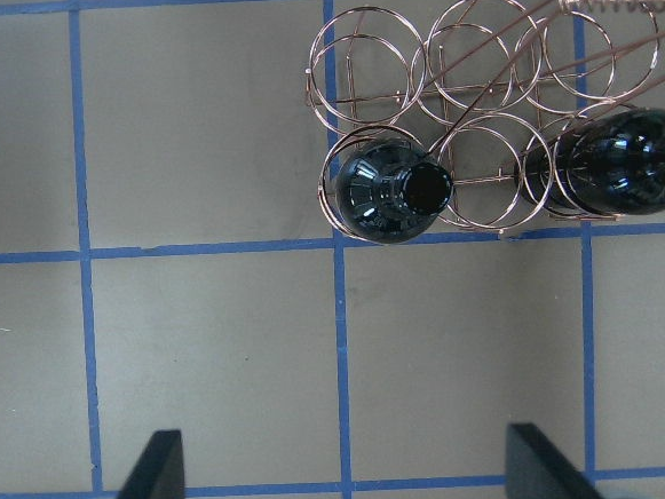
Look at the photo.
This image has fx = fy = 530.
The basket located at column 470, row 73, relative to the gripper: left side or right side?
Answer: Right for the basket located at column 470, row 73.
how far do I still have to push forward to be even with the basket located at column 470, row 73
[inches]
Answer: 14.2 in from the fingertips.
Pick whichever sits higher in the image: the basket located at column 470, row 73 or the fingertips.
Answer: The basket located at column 470, row 73 is higher in the image.
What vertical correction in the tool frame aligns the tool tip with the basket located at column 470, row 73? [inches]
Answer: You'd move 7.4 in up.
